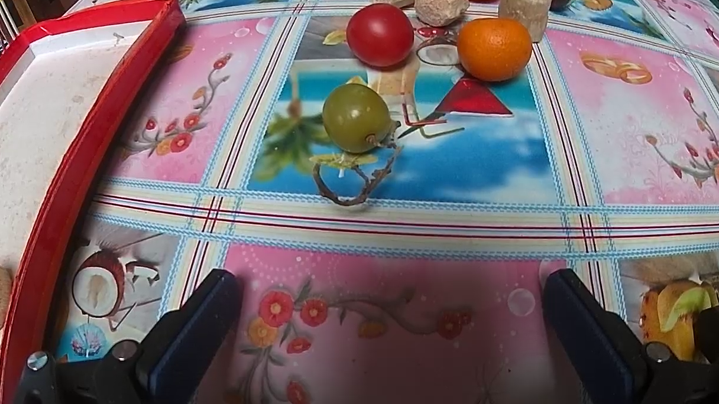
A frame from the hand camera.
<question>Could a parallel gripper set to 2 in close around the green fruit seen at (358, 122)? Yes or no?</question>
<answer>Yes</answer>
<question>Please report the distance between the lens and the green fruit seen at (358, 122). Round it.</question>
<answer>Roughly 13 cm from the viewpoint.</answer>
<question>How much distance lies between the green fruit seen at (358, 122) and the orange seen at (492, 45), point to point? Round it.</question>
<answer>approx 7 cm</answer>
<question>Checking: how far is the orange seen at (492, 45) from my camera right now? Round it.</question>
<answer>15 cm.</answer>
